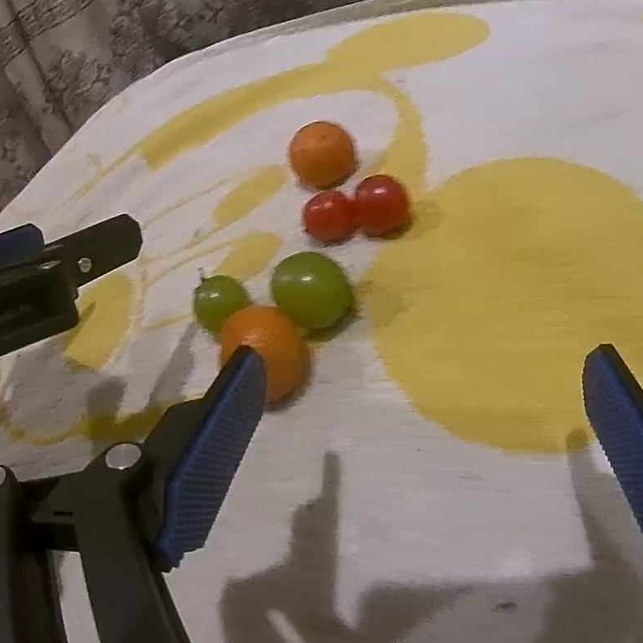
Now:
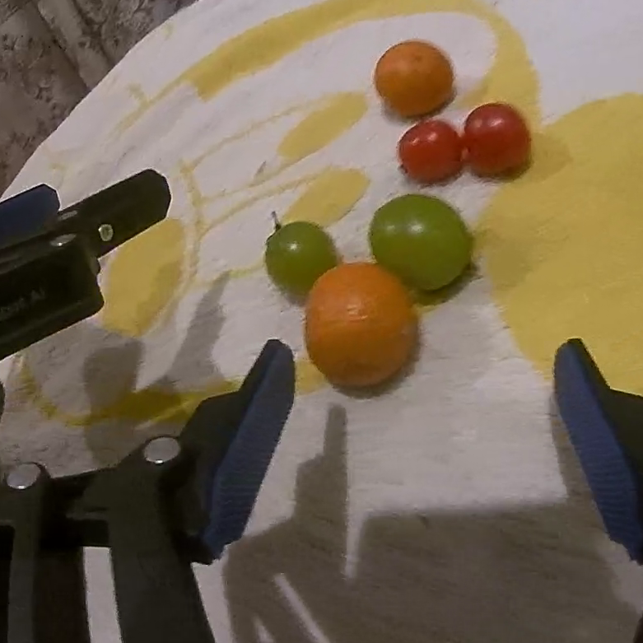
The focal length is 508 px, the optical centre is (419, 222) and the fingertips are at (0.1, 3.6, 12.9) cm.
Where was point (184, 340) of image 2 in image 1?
[130, 374]
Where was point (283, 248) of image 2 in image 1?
[207, 296]
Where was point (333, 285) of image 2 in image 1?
[240, 323]
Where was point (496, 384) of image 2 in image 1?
[369, 401]
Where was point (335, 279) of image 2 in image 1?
[241, 319]
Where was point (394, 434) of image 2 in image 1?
[287, 441]
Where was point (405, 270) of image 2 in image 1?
[296, 312]
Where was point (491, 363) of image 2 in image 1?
[365, 385]
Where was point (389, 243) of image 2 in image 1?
[284, 290]
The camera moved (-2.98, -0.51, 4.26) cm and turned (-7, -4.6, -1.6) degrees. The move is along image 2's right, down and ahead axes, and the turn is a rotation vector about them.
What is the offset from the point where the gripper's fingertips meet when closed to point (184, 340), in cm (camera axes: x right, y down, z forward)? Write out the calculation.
In image 1: (130, 374)
Lens distortion: too large to triangulate
Depth ≈ 19.8 cm
Right of the camera ≈ -10.2 cm
Down from the camera ≈ 5.1 cm
Offset = (right, down, depth) − fingertips = (-10.2, 5.1, 19.8) − (0.1, 3.6, 12.9) = (-10.3, 1.5, 6.9) cm
Between the fingers? no
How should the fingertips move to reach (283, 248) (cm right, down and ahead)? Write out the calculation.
In image 1: (207, 296)
Lens distortion: too large to triangulate
Depth ≈ 18.3 cm
Right of the camera = (x − centre x) × depth ÷ focal length = (283 − 419) × 18.3 ÷ 508 = -4.9 cm
Down from the camera = (y − centre y) × depth ÷ focal length = (248 − 222) × 18.3 ÷ 508 = 0.9 cm
Offset = (right, down, depth) − fingertips = (-4.9, 0.9, 18.3) − (0.1, 3.6, 12.9) = (-5.0, -2.7, 5.4) cm
Between the fingers? no
